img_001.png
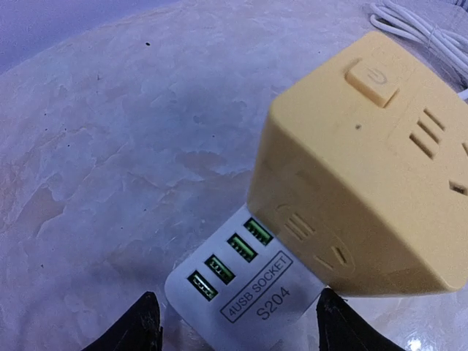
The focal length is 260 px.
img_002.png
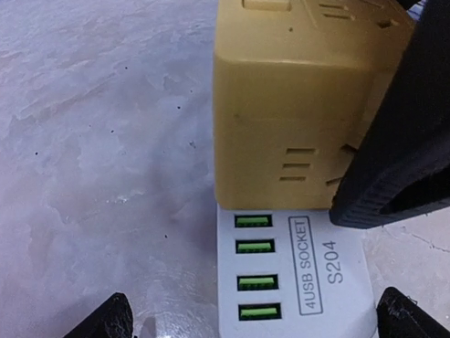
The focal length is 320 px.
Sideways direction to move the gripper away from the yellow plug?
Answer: left
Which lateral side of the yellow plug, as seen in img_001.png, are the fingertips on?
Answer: left
